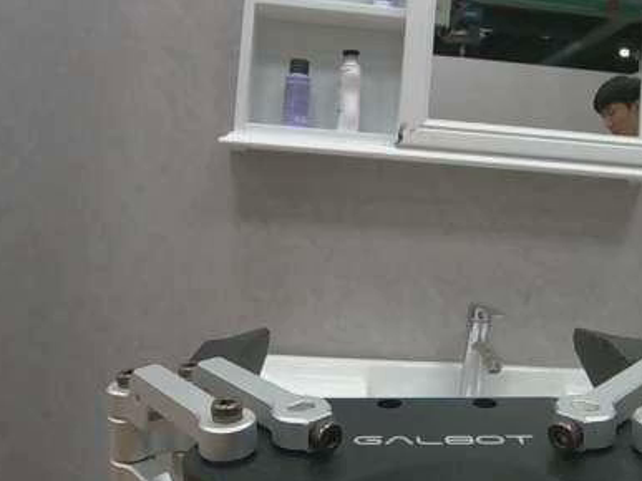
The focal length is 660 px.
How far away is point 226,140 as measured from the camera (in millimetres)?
1080

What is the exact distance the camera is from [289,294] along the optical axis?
4.012ft

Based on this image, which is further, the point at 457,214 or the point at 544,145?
the point at 457,214

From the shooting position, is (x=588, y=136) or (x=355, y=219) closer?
(x=588, y=136)

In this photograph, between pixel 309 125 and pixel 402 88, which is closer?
pixel 402 88

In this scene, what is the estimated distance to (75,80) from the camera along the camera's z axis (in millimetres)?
1202

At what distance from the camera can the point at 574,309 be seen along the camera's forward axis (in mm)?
1225

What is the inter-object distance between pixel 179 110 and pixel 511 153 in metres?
0.60

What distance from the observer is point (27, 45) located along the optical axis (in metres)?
1.20

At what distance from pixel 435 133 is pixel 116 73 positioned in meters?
0.59

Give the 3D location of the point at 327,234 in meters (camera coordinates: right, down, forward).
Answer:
(0.014, -0.012, 1.216)

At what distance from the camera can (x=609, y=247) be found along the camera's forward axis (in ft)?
3.99

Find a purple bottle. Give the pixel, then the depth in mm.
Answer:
(294, 92), 1115 mm

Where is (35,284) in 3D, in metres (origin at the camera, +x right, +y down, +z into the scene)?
(-0.505, 0.076, 1.225)

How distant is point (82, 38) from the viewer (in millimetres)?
1198

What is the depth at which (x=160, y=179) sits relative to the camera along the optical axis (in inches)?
47.71

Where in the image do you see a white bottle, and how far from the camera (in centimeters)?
(347, 88), 112.6 centimeters

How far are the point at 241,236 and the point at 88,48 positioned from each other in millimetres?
436

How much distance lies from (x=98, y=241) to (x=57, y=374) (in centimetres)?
24.8

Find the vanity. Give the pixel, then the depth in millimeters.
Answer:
(412, 378), 1201 millimeters
